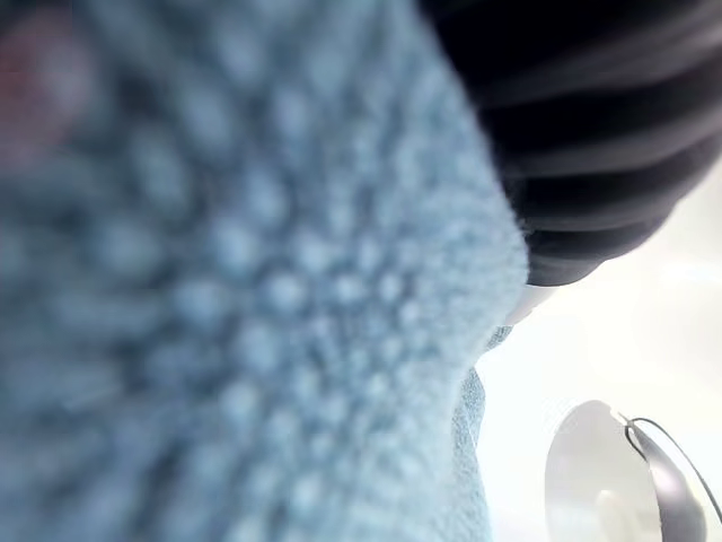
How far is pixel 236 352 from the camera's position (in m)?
0.050

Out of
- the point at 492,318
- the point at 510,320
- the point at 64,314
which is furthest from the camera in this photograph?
the point at 510,320

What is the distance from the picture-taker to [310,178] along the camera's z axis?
0.167ft

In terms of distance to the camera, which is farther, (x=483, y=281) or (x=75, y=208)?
(x=483, y=281)

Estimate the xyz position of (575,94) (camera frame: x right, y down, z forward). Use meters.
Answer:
(0.029, -0.027, 0.049)

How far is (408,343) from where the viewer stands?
2.55 inches

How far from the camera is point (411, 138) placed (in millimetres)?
52

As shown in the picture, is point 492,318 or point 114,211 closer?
point 114,211

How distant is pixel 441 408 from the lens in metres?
0.075

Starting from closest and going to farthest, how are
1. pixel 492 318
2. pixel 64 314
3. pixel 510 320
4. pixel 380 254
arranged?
pixel 64 314 → pixel 380 254 → pixel 492 318 → pixel 510 320

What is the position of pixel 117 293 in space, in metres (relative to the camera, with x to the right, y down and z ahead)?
(-0.024, 0.001, 0.032)

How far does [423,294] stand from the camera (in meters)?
0.064

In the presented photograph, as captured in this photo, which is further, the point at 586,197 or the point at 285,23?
the point at 586,197

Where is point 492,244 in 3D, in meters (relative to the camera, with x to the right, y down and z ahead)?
(0.025, -0.008, 0.070)

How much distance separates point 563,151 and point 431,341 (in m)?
0.040

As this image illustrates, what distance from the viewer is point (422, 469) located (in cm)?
7.2

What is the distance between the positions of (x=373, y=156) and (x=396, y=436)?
0.051 metres

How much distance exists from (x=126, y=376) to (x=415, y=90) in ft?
0.164

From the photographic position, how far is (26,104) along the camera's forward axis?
27mm

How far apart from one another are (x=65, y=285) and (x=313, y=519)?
5.1 cm

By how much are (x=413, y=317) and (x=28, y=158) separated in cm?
5.4

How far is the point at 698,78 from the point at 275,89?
5.1cm

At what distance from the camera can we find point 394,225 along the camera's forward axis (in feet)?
0.183
